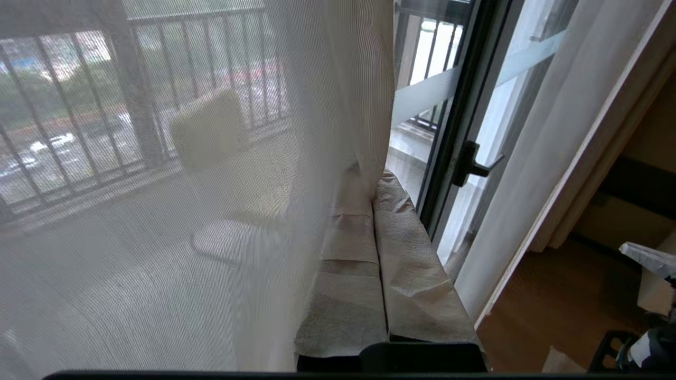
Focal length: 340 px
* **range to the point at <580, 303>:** 1.89 metres
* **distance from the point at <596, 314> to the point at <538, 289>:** 0.30 metres
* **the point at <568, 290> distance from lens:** 1.95 metres
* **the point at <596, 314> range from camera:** 1.86 metres
